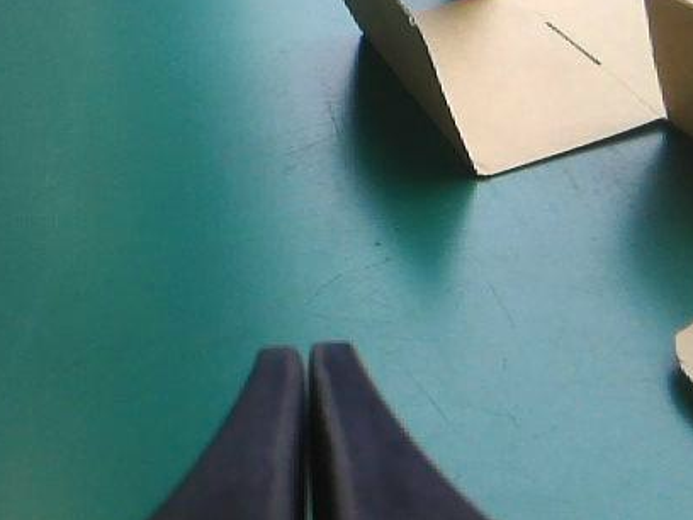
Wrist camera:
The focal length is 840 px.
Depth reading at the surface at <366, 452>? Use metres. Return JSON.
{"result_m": 0.089}
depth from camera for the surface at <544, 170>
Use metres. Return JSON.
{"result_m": 0.421}
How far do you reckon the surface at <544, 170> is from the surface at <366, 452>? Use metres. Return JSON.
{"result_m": 0.352}
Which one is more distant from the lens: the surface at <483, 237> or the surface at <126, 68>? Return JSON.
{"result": "surface at <126, 68>"}
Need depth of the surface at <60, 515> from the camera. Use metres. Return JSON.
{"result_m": 0.311}
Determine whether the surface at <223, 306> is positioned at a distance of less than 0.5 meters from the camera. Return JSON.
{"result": true}
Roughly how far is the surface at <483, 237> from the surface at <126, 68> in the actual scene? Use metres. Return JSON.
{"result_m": 0.282}
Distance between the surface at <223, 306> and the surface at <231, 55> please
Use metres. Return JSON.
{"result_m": 0.227}
